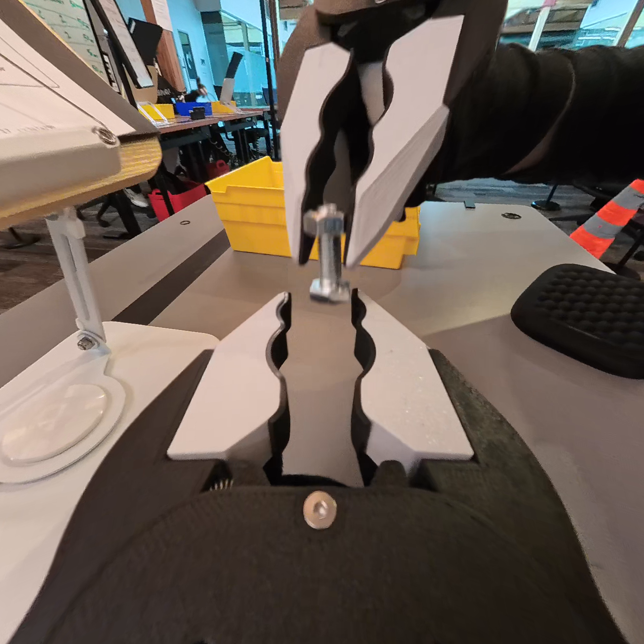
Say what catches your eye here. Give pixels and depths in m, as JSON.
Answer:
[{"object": "flanged nut", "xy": [324, 219], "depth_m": 0.096}, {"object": "orange cone", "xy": [614, 219], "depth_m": 1.068}, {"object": "grey table", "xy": [471, 278], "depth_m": 0.368}, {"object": "silver bolt", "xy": [329, 256], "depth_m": 0.106}, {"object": "yellow bin", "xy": [251, 209], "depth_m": 0.375}]

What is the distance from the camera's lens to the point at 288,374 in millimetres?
247

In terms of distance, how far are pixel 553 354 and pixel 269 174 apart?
0.530m

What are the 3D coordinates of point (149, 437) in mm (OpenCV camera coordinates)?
(-42, 28, 65)

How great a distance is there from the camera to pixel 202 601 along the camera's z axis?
39 mm

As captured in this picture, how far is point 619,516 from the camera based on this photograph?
162 millimetres

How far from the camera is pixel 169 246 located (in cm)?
46.0

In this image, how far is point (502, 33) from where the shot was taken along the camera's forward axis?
4.353 m

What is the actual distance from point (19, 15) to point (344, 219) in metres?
0.274

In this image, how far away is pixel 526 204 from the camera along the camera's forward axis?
277.1 cm

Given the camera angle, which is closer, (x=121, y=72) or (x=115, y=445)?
(x=115, y=445)

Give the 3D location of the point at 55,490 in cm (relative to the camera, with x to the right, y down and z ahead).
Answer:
(-17.0, 10.7, 17.3)

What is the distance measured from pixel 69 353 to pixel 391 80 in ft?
1.113

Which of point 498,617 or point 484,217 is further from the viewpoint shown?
point 484,217

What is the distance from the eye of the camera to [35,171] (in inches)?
5.08

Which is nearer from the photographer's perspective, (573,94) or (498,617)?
(498,617)

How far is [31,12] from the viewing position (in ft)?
0.608

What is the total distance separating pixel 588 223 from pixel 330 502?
5.345 ft
